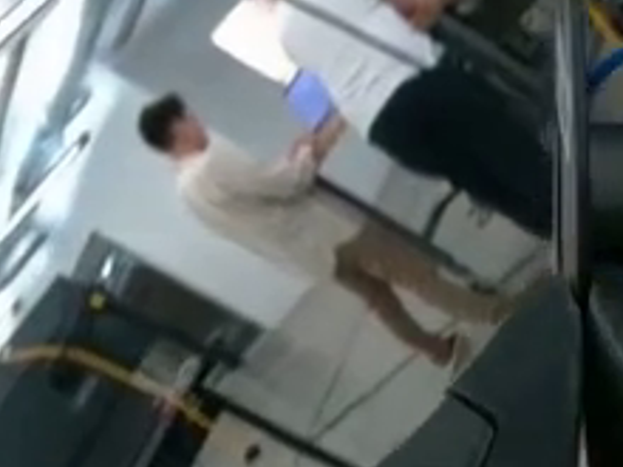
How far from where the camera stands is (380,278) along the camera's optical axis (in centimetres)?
349.7

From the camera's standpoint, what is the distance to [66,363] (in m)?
2.817

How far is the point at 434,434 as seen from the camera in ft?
0.218

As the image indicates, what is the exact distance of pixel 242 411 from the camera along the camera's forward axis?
3068 millimetres

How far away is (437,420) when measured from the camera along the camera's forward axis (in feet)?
0.224

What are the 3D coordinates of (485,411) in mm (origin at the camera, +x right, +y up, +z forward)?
(13, -13, 69)

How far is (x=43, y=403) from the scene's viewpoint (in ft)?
9.075

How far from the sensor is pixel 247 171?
3232mm

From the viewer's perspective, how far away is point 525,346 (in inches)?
3.12

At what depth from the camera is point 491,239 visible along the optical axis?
3.641m
